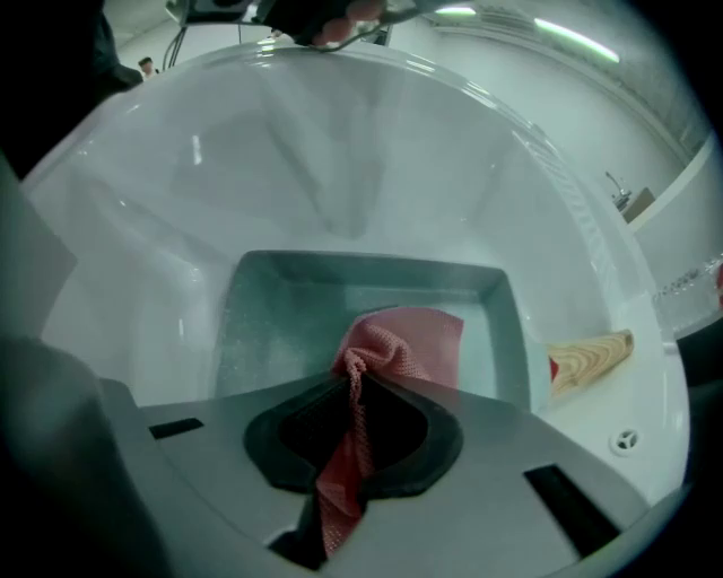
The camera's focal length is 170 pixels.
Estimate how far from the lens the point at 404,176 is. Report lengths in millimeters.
134 millimeters.

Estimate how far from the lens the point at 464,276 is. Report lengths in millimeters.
119 millimeters.

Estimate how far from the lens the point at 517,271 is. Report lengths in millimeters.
151 millimeters.

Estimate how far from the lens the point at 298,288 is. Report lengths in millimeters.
140 millimeters.

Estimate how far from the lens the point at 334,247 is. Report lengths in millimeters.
162 millimeters.

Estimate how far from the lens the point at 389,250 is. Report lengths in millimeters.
165 millimeters.

